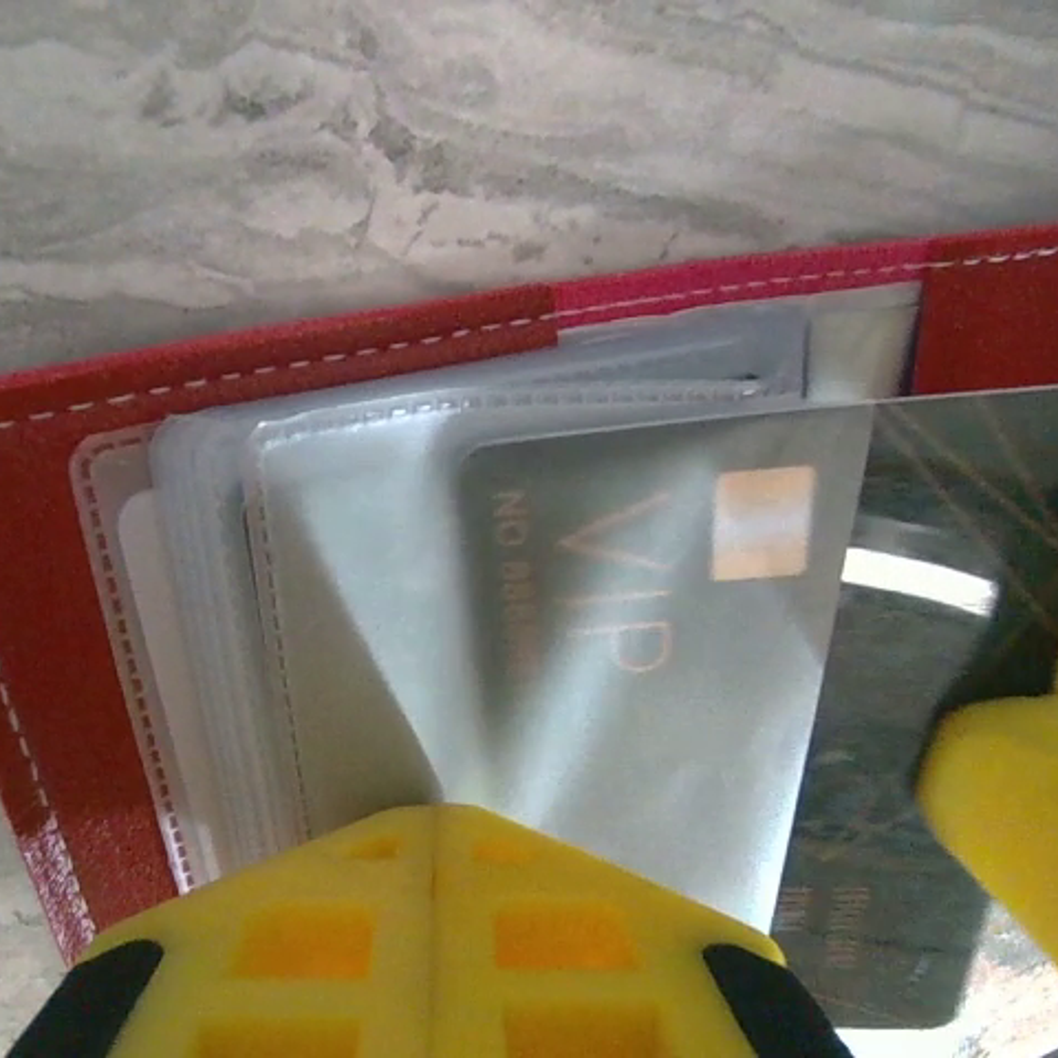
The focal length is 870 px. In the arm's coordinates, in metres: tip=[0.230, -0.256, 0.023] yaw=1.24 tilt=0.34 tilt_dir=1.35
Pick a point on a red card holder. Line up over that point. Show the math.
Red card holder: pixel (1017, 303)
Where the gripper would land: (397, 785)
Error right in the picture ≈ 0.070 m
Error up in the picture ≈ 0.054 m
Picture right, in the arm's axes = (cos(yaw), sin(yaw)) = (cos(1.24), sin(1.24)) = (0.325, 0.946)
Picture up, in the arm's axes = (-sin(yaw), cos(yaw)) = (-0.946, 0.325)
Move = error right × picture right + error up × picture up = 0.070 × (0.325, 0.946) + 0.054 × (-0.946, 0.325) = (-0.028, 0.084) m
New position = tip + move = (0.230, -0.256) + (-0.028, 0.084) = (0.202, -0.172) m
Length of the move = √((-0.028)² + 0.084²) = 0.089 m
Lined up before moving (within 0.02 m)? 0.089 ≥ 0.02, so no
